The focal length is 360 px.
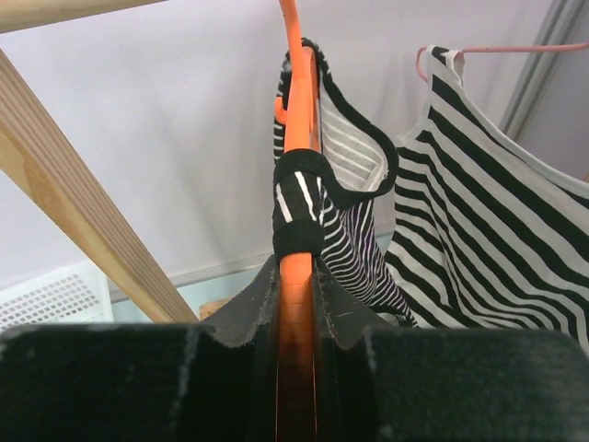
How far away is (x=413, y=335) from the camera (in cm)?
3.4

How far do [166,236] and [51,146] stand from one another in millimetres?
460

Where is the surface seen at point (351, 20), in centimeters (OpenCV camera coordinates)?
(6.3, -24.5, 43.2)

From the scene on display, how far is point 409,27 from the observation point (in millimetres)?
456

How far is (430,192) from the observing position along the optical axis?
0.525m

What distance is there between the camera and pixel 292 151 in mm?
152

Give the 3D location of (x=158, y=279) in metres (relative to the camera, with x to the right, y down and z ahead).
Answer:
(-0.121, 0.048, 0.311)

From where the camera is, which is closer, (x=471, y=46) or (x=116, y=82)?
(x=116, y=82)

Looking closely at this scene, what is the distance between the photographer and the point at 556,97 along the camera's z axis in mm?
535

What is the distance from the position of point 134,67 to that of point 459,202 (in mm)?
419

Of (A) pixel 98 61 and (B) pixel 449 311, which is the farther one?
(B) pixel 449 311

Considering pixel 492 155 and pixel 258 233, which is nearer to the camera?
pixel 492 155

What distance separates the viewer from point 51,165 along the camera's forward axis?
0.184 m

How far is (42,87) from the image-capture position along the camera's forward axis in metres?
0.402

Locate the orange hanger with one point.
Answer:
(299, 101)

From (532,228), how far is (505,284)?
0.097m

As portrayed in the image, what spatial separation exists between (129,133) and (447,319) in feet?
1.821

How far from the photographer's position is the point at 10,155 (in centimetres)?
16.7
